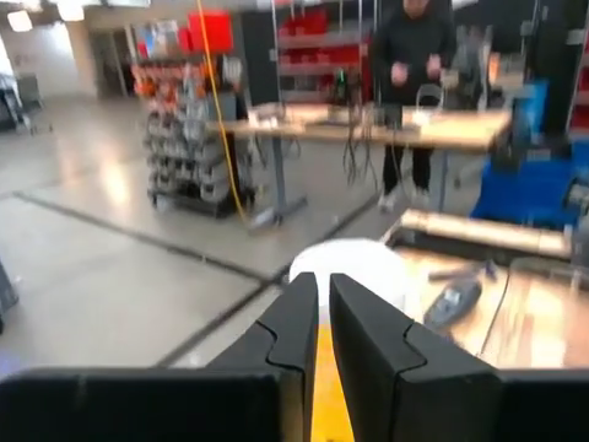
pixel column 538, row 321 z distance from camera: 0.59 meters
distance from camera to pixel column 38, row 183: 4.27 meters
proximity winner pixel column 255, row 53 vs pixel column 254, row 263: pixel column 254, row 263
larger camera distance pixel column 271, row 179 or pixel column 7, row 34: pixel column 7, row 34
